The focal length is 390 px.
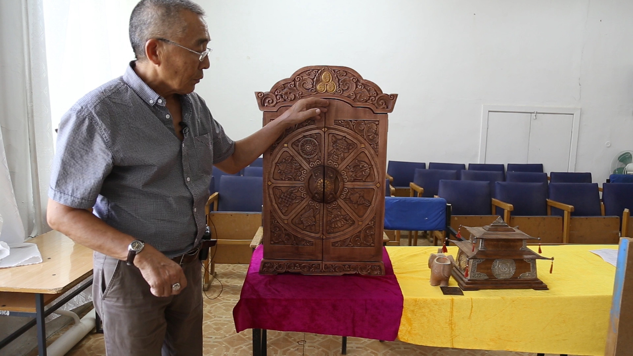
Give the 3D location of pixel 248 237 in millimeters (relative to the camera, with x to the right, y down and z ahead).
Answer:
(-539, 468, 3053)

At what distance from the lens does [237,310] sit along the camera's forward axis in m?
1.39

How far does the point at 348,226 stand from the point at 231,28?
484 centimetres

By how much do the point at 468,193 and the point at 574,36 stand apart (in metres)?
4.04

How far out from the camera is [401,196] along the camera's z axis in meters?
4.95

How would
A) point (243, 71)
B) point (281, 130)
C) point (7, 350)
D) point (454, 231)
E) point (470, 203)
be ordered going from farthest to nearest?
point (243, 71)
point (470, 203)
point (454, 231)
point (7, 350)
point (281, 130)

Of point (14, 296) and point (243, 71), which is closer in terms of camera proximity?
point (14, 296)

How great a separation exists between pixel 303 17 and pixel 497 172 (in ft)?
11.3

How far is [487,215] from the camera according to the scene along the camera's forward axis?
11.4 ft

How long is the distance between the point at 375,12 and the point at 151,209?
17.6 feet

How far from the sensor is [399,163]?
5543mm

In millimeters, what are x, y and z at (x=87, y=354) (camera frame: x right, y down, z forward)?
(-1278, 988, 2152)

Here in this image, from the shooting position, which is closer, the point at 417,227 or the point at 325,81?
the point at 325,81

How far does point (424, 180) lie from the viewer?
182 inches

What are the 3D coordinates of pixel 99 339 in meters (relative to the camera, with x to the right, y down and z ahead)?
(-1.30, 0.97, 2.31)

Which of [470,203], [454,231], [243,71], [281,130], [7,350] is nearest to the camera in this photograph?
[281,130]

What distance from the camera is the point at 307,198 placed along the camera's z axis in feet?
5.13

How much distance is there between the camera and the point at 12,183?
82.5 inches

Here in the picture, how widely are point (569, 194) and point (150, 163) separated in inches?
154

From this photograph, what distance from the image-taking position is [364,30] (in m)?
5.64

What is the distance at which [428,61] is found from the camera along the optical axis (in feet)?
18.8

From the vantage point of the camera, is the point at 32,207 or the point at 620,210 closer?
the point at 32,207

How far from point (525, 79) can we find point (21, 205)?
20.5 feet
